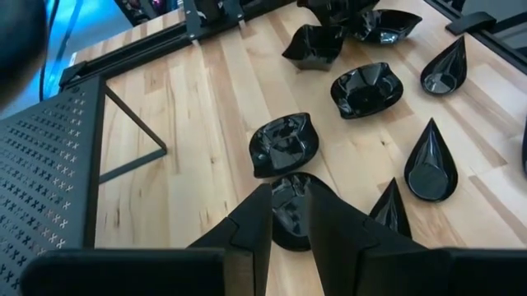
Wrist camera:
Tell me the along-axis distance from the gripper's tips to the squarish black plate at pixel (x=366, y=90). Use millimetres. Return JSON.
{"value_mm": 273}
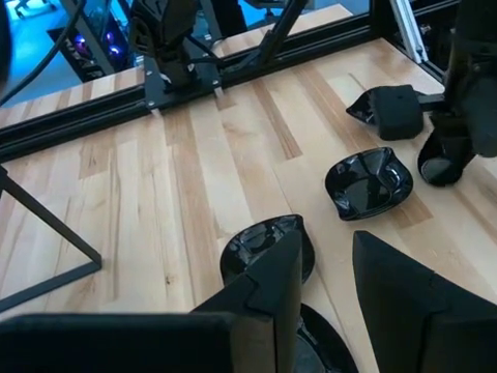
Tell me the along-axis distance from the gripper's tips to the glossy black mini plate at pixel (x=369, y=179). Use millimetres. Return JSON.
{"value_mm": 247}
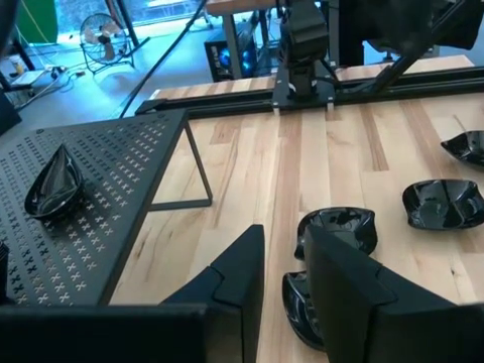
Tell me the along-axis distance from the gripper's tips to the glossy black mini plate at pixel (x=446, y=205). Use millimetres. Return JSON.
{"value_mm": 259}
